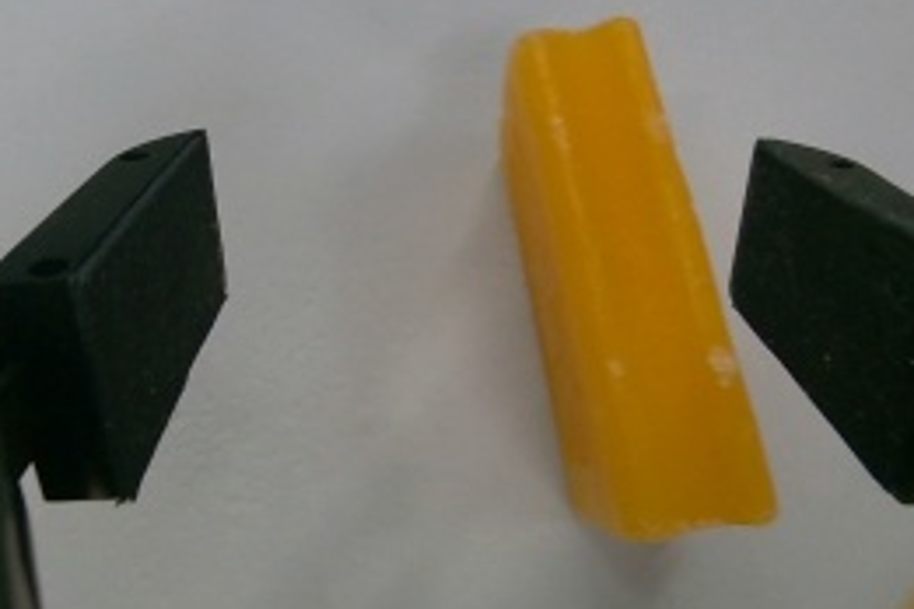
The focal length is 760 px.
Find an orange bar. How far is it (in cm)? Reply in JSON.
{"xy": [660, 439], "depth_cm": 14.3}
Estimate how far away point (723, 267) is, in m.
0.22
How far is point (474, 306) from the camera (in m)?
0.21
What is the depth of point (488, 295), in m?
0.22
